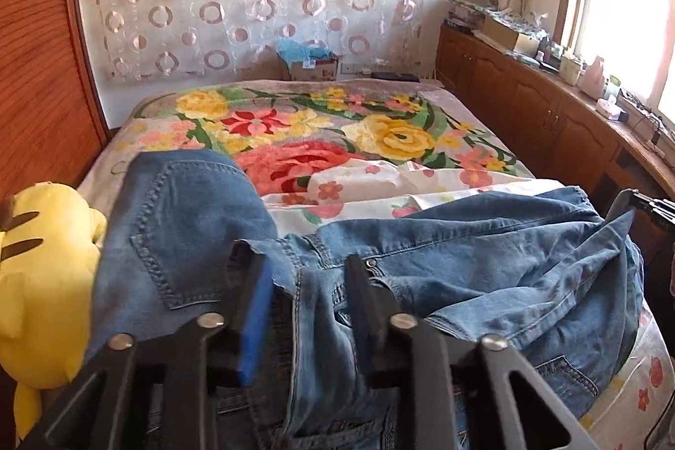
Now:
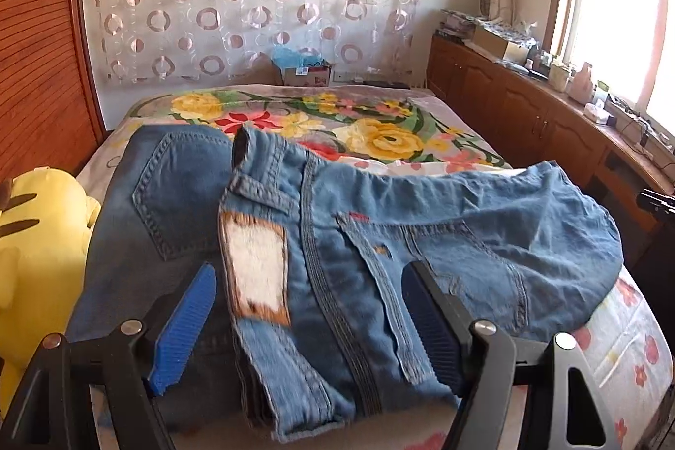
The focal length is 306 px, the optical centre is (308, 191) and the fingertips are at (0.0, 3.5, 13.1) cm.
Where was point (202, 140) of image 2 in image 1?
[204, 168]
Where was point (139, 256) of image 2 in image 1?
[143, 304]
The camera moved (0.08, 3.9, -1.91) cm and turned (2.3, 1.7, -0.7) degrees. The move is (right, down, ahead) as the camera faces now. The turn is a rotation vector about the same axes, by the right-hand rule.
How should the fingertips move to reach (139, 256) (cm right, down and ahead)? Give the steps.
Same point in image 1: (143, 304)
Lens distortion: too large to triangulate
Estimated depth ≈ 19.9 cm
Right of the camera ≈ -12.6 cm
Down from the camera ≈ 4.8 cm
From the fingertips = (right, down, depth) - fingertips = (-12.6, 4.8, 19.9) - (0.0, 3.5, 13.1) = (-12.6, 1.3, 6.8) cm
Would the fingertips close on that exact spot? no
